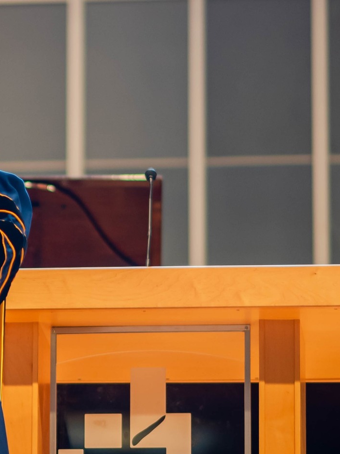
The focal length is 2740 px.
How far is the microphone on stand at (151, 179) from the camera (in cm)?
844.5
